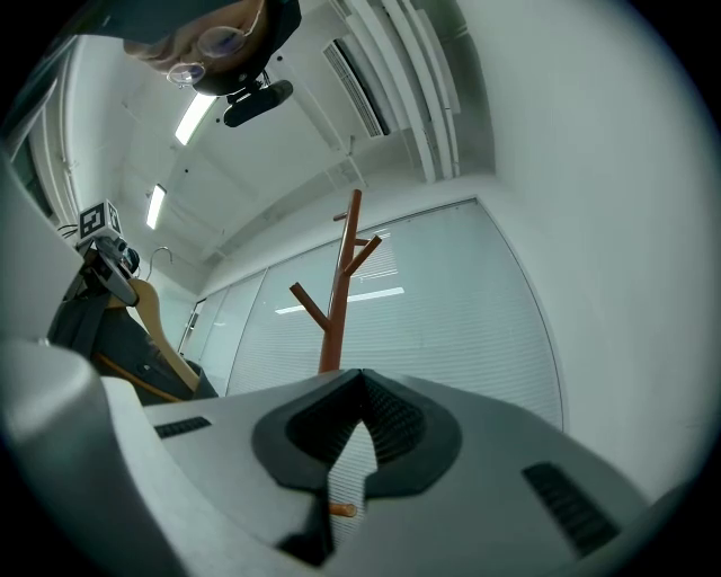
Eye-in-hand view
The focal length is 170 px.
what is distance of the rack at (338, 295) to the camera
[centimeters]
30.0 centimeters
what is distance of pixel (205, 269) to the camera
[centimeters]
304.2 centimeters
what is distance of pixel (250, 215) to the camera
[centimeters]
227.3 centimeters
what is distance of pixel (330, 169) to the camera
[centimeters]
177.4 centimeters
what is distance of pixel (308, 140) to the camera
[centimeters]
149.3 centimeters
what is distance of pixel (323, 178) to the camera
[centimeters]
187.0 centimeters
